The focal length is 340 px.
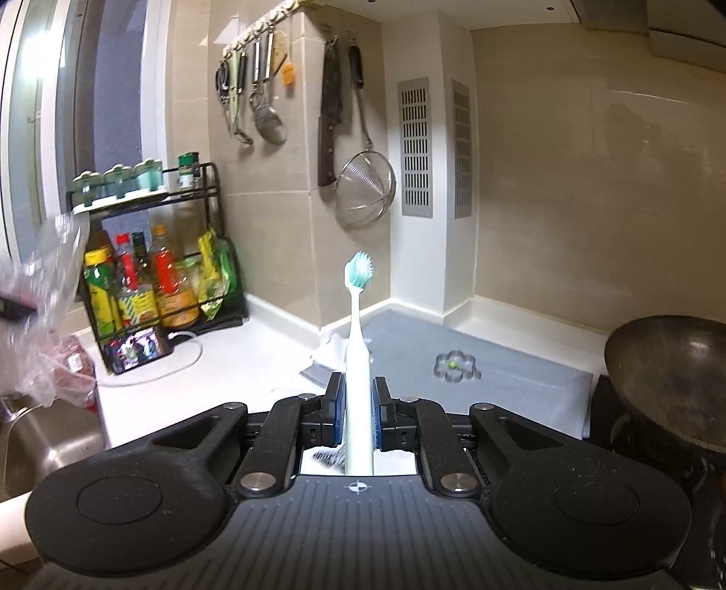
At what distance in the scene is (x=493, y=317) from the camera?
0.80 metres

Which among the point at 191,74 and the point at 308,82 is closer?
the point at 308,82

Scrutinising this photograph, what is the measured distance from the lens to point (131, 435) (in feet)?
1.52

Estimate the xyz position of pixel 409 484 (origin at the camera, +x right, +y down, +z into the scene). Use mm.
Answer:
(9, 33, 58)

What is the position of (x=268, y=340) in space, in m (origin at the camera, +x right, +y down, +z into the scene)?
(-0.224, 0.076, 0.775)

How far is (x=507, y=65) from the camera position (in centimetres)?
56.9

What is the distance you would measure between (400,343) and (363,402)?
23.26 inches

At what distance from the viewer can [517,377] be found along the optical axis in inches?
23.27

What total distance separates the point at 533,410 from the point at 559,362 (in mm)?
192

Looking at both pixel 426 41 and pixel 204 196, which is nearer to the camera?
pixel 426 41

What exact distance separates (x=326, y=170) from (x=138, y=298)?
51.6 cm

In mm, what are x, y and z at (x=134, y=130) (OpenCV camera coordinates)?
(-675, -520, 732)

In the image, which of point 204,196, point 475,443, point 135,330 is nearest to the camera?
point 475,443

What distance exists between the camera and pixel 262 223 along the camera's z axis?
0.72 metres

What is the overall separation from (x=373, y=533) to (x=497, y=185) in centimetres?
79.3

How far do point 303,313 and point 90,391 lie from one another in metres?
0.56

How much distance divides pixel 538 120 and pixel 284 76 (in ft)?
1.73

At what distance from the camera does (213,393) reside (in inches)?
23.24

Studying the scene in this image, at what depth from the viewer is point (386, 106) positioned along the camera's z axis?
25.66 inches

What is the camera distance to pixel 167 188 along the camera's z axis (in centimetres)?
68.2

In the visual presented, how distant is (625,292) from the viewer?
0.56m

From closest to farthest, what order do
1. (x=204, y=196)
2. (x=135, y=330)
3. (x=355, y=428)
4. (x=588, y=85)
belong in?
(x=355, y=428) < (x=588, y=85) < (x=135, y=330) < (x=204, y=196)

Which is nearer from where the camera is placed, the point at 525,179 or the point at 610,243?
the point at 610,243
